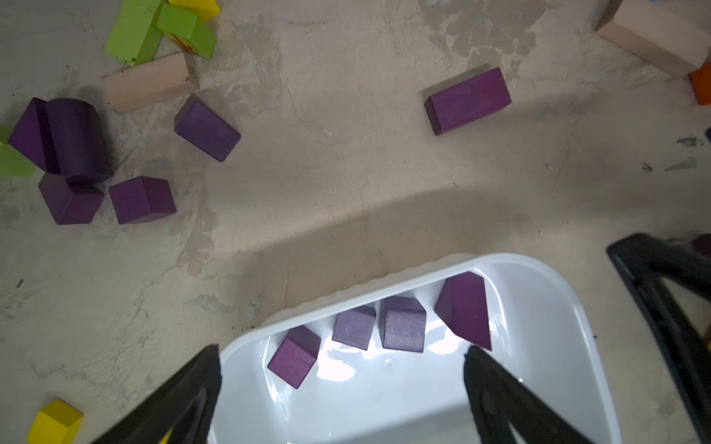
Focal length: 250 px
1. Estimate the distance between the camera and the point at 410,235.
Somewhere near 21.6 cm.
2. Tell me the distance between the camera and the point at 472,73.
The point at 472,73 sits about 21.0 cm away.
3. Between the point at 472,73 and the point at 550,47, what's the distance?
Approximately 6.6 cm.
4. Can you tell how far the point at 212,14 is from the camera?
Around 21.5 cm.
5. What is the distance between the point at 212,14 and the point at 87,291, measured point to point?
approx 26.1 cm
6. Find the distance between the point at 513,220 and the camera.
Close to 21.2 cm.
